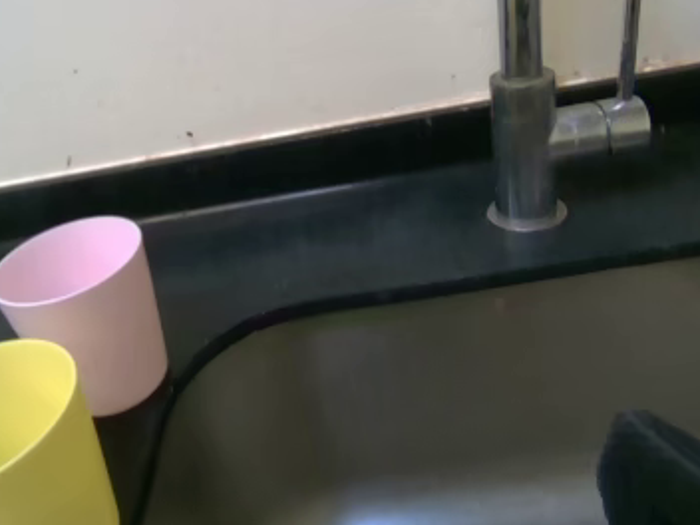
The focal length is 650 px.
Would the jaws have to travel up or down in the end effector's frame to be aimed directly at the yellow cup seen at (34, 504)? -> Down.
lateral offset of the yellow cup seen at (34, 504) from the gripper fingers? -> Left: 82 mm.
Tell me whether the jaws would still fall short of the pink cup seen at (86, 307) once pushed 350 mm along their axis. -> No.
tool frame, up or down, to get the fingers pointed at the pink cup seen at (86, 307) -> Down.
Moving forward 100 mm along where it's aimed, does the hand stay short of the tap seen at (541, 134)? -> Yes.
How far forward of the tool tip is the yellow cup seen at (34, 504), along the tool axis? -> About 65 mm.
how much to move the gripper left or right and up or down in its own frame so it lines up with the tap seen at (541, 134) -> Right: 145 mm, down: 70 mm.
